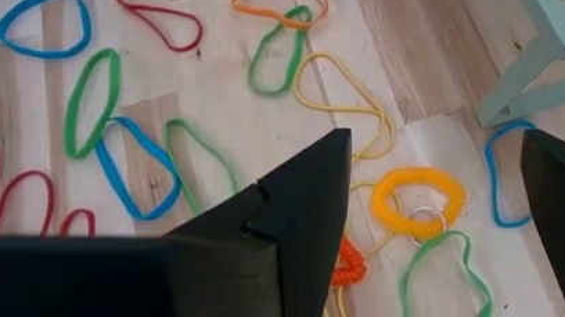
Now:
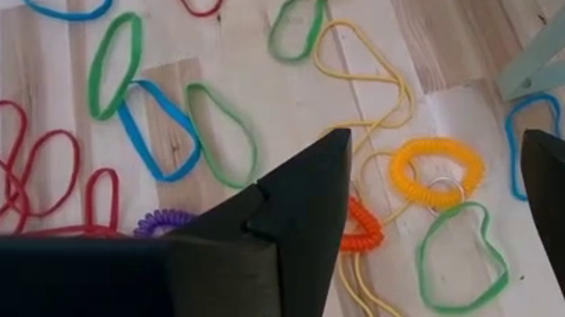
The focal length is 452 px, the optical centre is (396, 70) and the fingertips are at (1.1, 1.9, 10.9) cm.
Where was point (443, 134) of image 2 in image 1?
[424, 164]
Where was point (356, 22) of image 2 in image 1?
[336, 55]
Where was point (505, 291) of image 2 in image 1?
out of view
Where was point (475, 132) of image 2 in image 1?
[456, 160]
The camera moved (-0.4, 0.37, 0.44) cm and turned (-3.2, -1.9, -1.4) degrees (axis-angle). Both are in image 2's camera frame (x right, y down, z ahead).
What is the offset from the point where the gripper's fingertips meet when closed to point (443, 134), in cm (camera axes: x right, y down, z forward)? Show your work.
Match in image 1: (424, 164)
Lens distortion: small
With the camera's turn undone = (424, 164) rotated by (3.2, 1.9, 1.4) degrees = (437, 139)
Shift in x = 437 - 443 = -6 px, too small to triangulate
Depth ~ 29.5 cm
Right of the camera = (x - centre x) * depth / focal length = (443 - 396) * 29.5 / 452 = 3.1 cm
Down from the camera = (y - centre y) * depth / focal length = (134 - 70) * 29.5 / 452 = 4.2 cm
From the fingertips = (right, down, depth) - fingertips = (3.1, 4.2, 29.5) - (1.1, 1.9, 10.9) = (2.0, 2.3, 18.6) cm
Between the fingers? no
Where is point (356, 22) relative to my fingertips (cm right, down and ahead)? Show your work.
Match in image 1: (336, 55)
Lens distortion: small
With the camera's turn undone = (336, 55) rotated by (3.2, 1.9, 1.4) degrees = (352, 28)
Shift in y = 28 - 22 = 6 px, too small to triangulate
Depth ~ 32.1 cm
Right of the camera = (x - centre x) * depth / focal length = (356 - 396) * 32.1 / 452 = -2.8 cm
Down from the camera = (y - centre y) * depth / focal length = (22 - 70) * 32.1 / 452 = -3.4 cm
From the fingertips = (right, down, depth) - fingertips = (-2.8, -3.4, 32.1) - (1.1, 1.9, 10.9) = (-3.9, -5.3, 21.2) cm
Between the fingers? no
